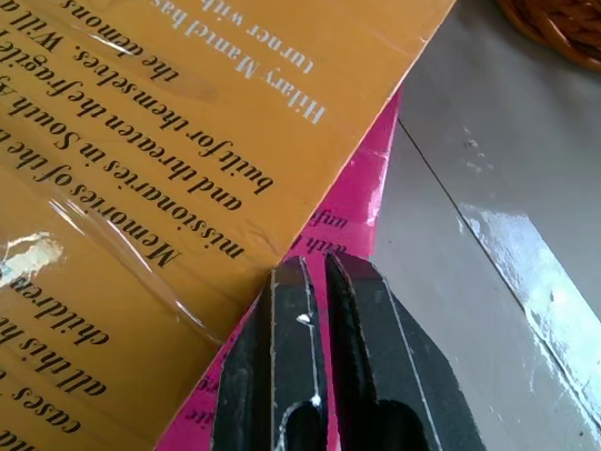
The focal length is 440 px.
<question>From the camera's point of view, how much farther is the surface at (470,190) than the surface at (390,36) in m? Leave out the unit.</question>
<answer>0.083</answer>
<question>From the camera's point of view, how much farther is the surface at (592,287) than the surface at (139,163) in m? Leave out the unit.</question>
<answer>0.099</answer>
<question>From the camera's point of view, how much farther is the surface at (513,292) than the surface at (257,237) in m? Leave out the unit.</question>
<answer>0.086</answer>
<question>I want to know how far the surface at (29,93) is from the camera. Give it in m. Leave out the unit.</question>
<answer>0.096</answer>
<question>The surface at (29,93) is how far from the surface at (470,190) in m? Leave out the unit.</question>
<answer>0.172</answer>
